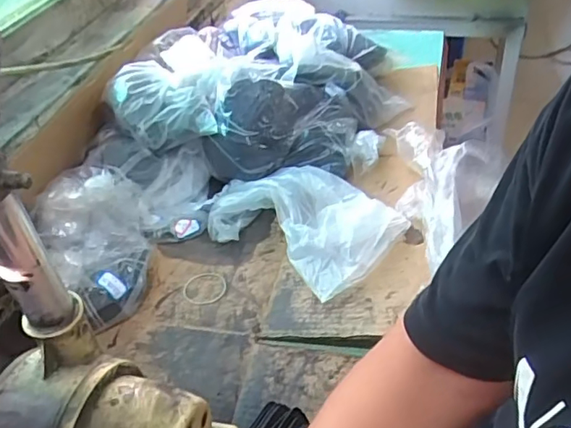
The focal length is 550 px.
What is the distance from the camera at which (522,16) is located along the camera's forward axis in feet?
4.798

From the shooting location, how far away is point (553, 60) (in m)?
2.588

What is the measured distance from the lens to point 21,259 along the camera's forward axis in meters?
0.329

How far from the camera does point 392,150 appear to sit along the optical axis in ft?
2.778

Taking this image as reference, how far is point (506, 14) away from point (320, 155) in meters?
0.970

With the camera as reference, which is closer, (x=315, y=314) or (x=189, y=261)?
(x=315, y=314)

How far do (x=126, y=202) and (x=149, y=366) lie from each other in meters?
0.249

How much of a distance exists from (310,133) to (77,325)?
0.516 metres

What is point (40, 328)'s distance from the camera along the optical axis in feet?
1.199

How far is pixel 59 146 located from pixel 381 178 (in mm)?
476

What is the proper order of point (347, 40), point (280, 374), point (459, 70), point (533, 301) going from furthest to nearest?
1. point (459, 70)
2. point (347, 40)
3. point (280, 374)
4. point (533, 301)

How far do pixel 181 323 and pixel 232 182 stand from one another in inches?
9.31

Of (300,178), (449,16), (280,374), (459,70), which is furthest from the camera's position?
(459,70)

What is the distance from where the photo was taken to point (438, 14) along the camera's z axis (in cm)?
147.1

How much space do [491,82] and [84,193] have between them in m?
1.715

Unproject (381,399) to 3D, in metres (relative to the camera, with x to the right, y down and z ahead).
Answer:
(0.066, 0.129, 0.381)

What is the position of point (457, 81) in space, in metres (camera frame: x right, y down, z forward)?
(0.628, -0.484, 2.000)

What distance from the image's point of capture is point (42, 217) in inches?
27.47

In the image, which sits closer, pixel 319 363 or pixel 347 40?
pixel 319 363

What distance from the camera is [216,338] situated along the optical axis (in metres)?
0.646

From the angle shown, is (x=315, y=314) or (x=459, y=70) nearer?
(x=315, y=314)

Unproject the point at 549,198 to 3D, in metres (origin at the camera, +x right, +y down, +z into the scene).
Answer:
(0.138, -0.008, 0.286)

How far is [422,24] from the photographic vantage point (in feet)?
4.961
